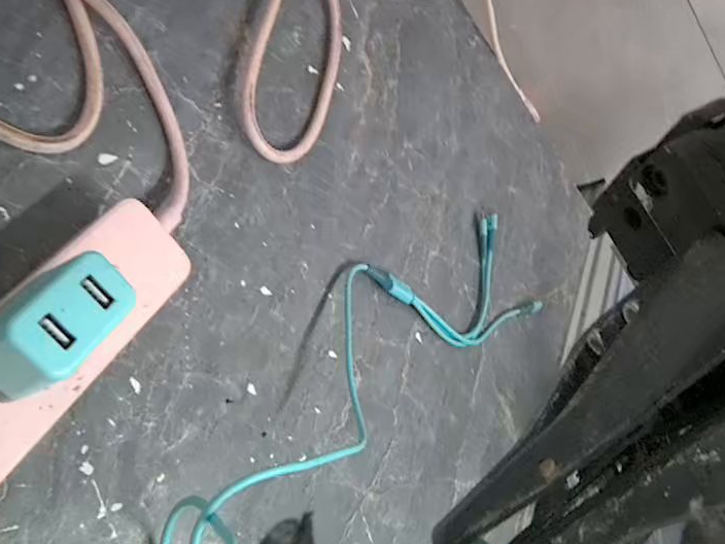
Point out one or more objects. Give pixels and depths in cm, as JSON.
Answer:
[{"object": "teal adapter", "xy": [50, 326], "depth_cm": 25.7}]

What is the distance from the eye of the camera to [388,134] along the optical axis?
513mm

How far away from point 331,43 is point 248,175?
5.03 inches

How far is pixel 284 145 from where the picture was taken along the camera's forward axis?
44.1cm

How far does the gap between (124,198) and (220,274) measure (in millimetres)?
61

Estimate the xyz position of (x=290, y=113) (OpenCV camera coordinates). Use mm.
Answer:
(-43, -97, 451)

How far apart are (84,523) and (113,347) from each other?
0.222 ft

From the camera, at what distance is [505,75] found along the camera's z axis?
2.181 feet

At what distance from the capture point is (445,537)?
0.455 feet

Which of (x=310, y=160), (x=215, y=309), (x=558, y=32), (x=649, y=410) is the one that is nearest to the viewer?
(x=649, y=410)

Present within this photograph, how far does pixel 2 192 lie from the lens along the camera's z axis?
0.33 metres

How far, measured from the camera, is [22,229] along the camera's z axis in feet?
1.08

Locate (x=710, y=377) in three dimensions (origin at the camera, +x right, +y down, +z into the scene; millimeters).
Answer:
(72, 21, 136)

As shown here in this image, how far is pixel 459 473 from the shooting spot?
48.8cm

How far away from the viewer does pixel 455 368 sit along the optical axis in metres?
0.51

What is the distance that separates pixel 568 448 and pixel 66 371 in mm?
184

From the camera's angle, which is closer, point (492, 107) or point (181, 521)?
point (181, 521)

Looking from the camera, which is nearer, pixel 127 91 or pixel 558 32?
pixel 127 91
